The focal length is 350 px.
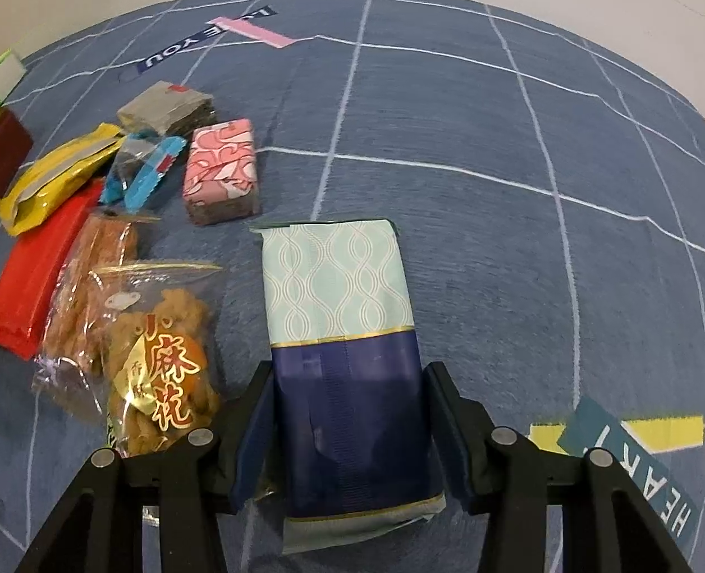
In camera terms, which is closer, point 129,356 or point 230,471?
point 230,471

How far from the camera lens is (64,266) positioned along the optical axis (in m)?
0.122

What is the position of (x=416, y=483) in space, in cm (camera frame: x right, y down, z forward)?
(2.1, 6.4, 9.8)

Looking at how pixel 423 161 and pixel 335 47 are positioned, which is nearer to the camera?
pixel 423 161

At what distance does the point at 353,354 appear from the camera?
0.366 ft

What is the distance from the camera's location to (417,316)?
0.135 meters

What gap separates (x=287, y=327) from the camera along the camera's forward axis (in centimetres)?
11.4

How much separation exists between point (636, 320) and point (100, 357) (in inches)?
9.88

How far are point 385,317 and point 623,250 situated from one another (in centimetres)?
14.7

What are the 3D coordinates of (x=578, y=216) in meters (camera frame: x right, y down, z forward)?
(0.123, -0.037, 0.157)

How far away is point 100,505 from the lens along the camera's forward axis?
4.7 centimetres

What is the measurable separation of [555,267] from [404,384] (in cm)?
9.6

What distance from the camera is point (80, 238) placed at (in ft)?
0.417

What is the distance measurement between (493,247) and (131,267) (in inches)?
6.24

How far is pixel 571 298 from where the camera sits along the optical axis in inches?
5.44

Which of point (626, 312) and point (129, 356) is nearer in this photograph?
point (129, 356)

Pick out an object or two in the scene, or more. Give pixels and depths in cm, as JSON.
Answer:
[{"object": "mint-and-navy packet", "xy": [341, 293], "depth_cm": 12.0}, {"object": "pink block", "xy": [223, 170], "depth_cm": 13.6}, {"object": "grey packet", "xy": [162, 106], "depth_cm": 15.1}]

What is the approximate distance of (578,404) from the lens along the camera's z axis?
0.391 ft
